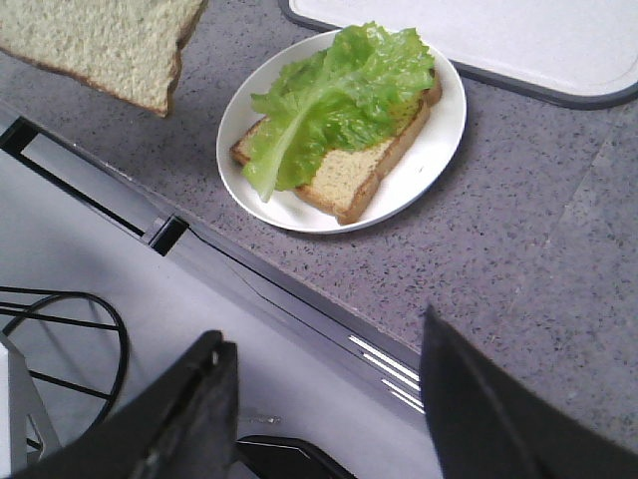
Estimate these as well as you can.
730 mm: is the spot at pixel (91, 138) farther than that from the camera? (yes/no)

No.

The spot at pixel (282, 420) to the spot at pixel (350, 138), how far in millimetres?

About 942 mm.

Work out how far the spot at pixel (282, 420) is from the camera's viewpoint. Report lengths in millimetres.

About 1126 mm.

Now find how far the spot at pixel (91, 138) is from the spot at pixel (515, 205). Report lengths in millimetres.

About 365 mm.

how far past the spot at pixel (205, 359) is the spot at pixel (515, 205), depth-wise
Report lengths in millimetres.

About 214 mm.

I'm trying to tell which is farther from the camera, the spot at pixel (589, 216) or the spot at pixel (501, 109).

The spot at pixel (501, 109).

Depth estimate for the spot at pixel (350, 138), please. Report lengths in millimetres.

About 333 mm.

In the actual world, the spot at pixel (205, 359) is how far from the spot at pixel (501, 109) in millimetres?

About 312 mm.

